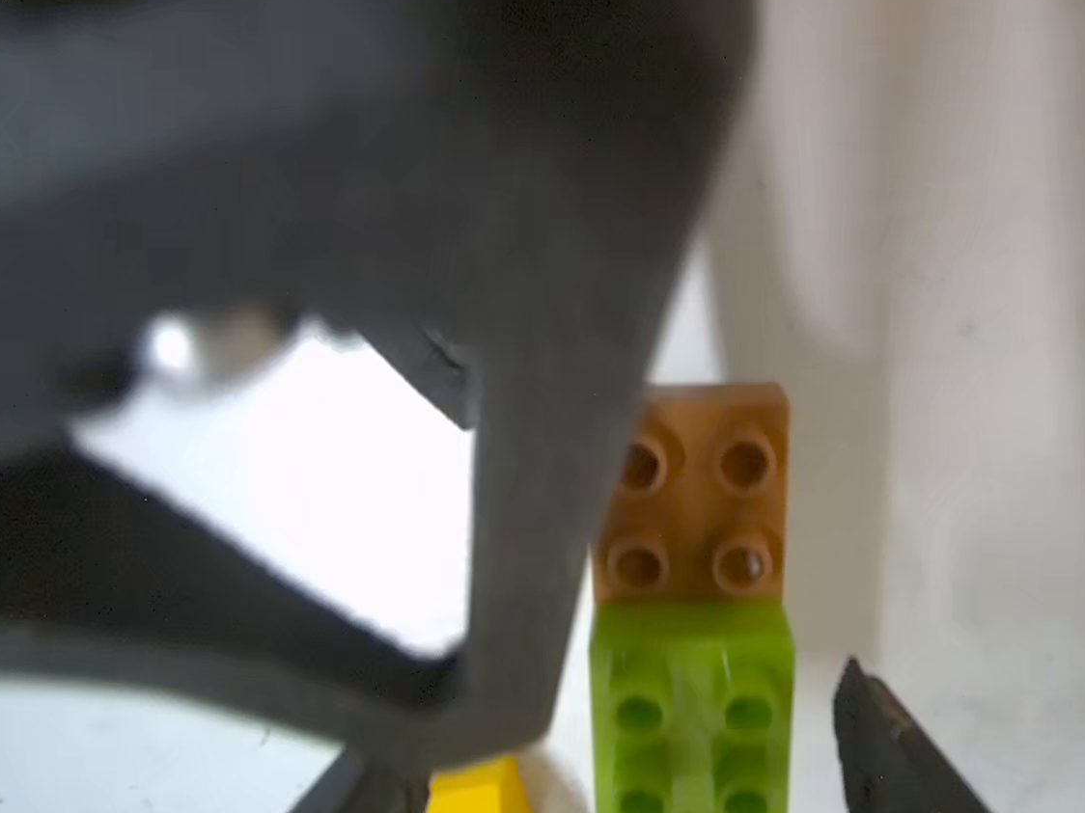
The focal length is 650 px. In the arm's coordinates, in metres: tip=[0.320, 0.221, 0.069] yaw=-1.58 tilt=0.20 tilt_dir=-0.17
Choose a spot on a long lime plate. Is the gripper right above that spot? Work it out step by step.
Long lime plate: at (693, 749)
Spot straight below the gripper: (625, 716)
Offset right in the picture ≈ 0.010 m
Offset up in the picture ≈ -0.006 m
Picture right, in the arm's axes = (cos(yaw), sin(yaw)) = (cos(-1.58), sin(-1.58)) = (-0.009, -1.000)
Picture up, in the arm's axes = (-sin(yaw), cos(yaw)) = (1.000, -0.009)
Move = offset right * picture right + offset up * picture up = 0.010 * (-0.009, -1.000) + (-0.006) * (1.000, -0.009) = (-0.006, -0.010) m
Target = tip + move = (0.320, 0.221) + (-0.006, -0.010) = (0.314, 0.211) m
Distance to move = sqrt((-0.006)^2 + (-0.010)^2) = 0.012 m
Lined up (within 0.02 m)? 0.012 < 0.02, so yes
